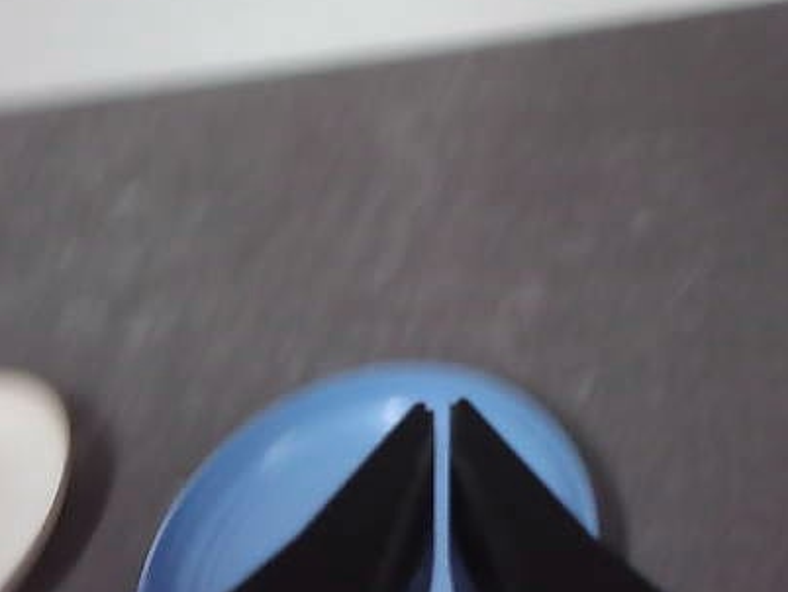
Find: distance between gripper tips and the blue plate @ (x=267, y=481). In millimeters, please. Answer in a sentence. From the fingertips, the distance to the blue plate comes to 337 mm.
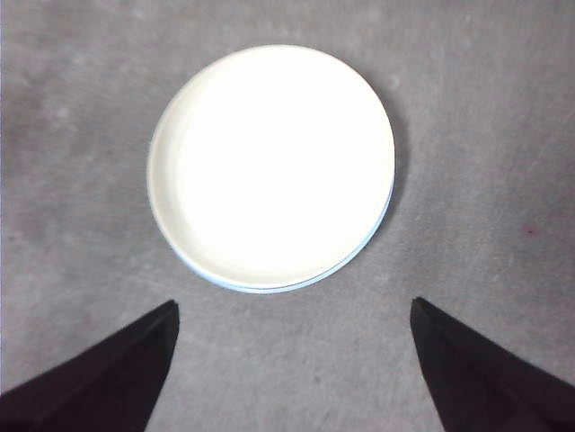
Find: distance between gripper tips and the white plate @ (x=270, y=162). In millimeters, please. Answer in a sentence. From the fingertips, the distance to the white plate comes to 247 mm.
